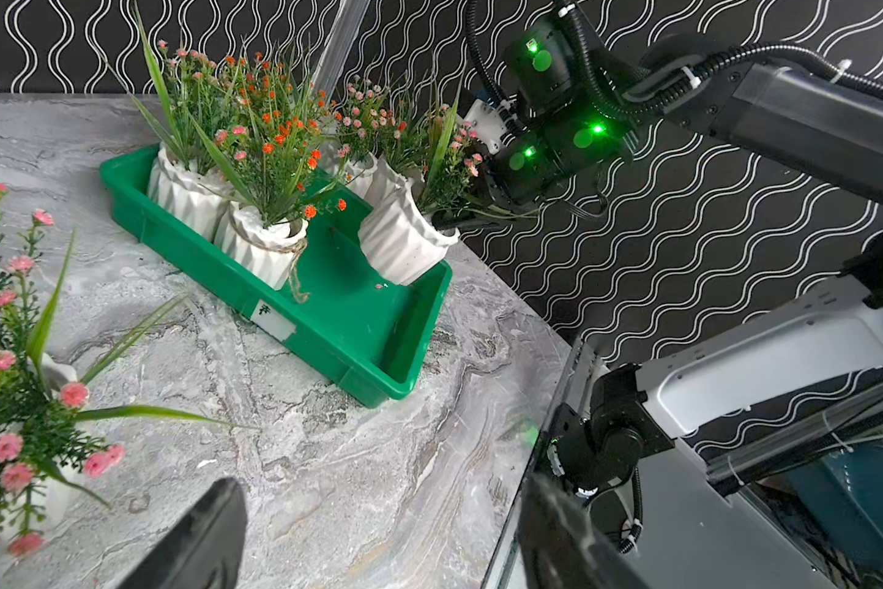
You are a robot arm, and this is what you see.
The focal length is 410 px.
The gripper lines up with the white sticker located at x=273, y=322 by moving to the left.
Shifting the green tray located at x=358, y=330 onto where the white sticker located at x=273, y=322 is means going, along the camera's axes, 0.083m left, 0.019m up and 0.090m back.
